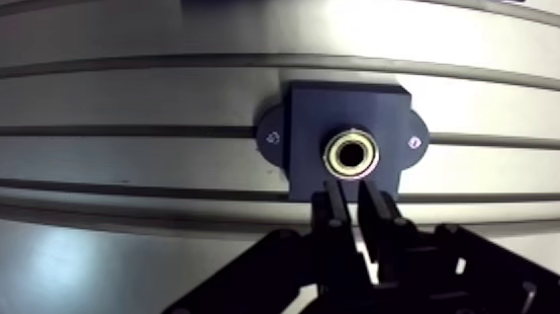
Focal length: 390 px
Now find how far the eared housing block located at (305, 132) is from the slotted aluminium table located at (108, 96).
It's about 0.142m.
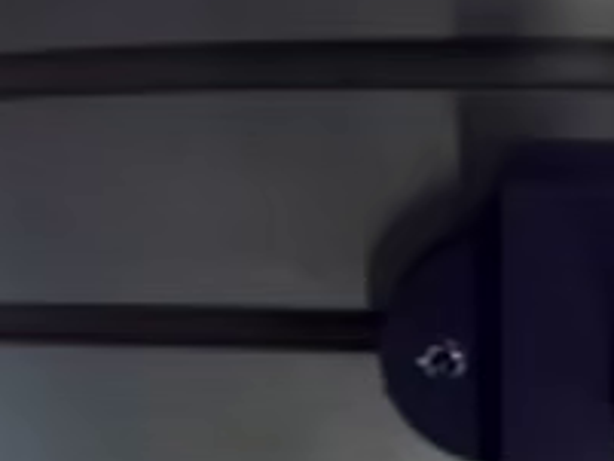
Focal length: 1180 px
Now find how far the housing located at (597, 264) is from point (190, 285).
It's about 0.079m.
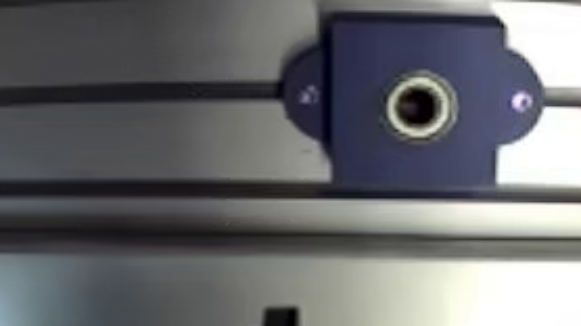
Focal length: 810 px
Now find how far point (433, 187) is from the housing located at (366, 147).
It's about 0.036m.
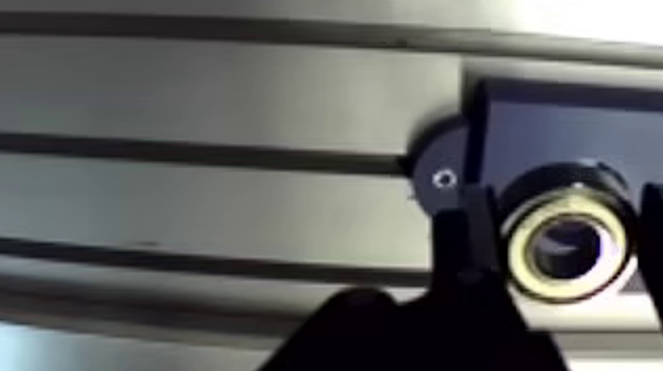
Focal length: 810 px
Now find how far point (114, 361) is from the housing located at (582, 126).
It's about 0.220m.
